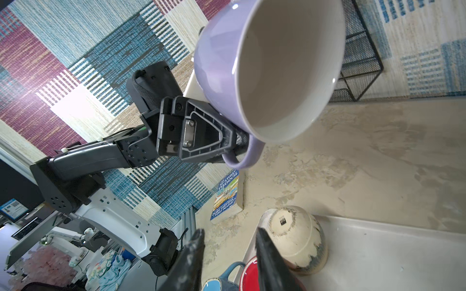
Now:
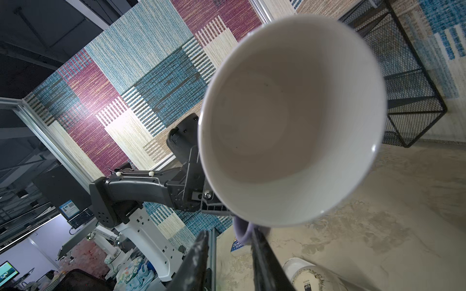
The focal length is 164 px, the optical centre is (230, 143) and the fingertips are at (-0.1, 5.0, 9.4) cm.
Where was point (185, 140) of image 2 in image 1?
[152, 89]
